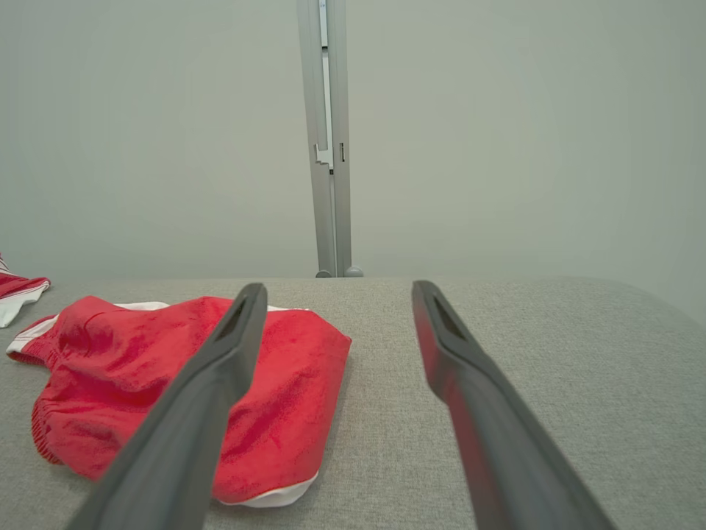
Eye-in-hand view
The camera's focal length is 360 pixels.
Prompt: For this image, determine the depth of point <376, 419>.
A: 21.1 in B: 10.4 in
Response: B

Prompt: Estimate the extra distance from the camera to point <11, 238> compared with point <571, 383>.
A: 8.9 in B: 85.4 in C: 18.9 in D: 40.2 in
Response: C

Prompt: What distance is point <439, 175> from the camera at?
A: 27.7 in B: 6.2 in C: 13.1 in
Response: A

Prompt: For this image, determine the depth of point <36, 439>.
A: 13.3 in B: 21.5 in C: 8.2 in
Response: C

Prompt: How far from point <571, 383> is point <376, 419>?
A: 2.2 in B: 6.3 in C: 3.7 in
Response: B

Prompt: What depth would a depth sensor at the camera report for point <443, 29>?
A: 23.8 in B: 14.6 in
Response: A

Prompt: Point <645, 62> is how far from the camera?
A: 24.0 in B: 11.4 in
Response: A

Prompt: How far apart are point <36, 439> and point <443, 29> in real space, point to point?
A: 28.6 in B: 17.6 in
Response: A

